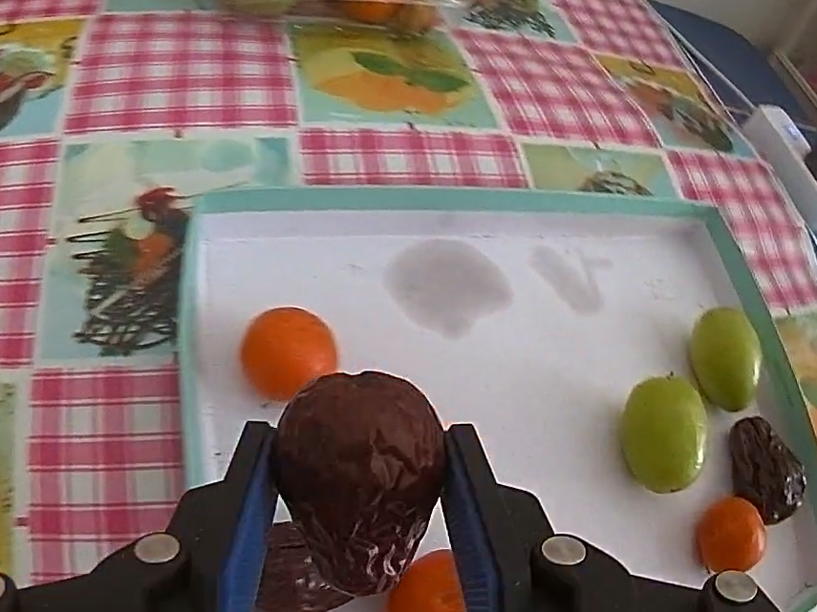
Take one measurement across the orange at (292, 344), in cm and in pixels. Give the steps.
Physical size ≈ 3.4 cm
Endpoints: (245, 374), (326, 324)
Size in the image = √((326 - 245)² + (374 - 324)²) = 95 px
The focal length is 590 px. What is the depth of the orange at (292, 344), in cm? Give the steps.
Distance from the camera = focal length × physical size / size in the image = 590 × 3.4 / 95 = 21.1 cm
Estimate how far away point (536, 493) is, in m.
0.220
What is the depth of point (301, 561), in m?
0.167
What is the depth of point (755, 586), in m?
0.061
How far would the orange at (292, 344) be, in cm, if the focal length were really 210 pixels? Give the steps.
Distance from the camera = focal length × physical size / size in the image = 210 × 3.4 / 95 = 7.5 cm
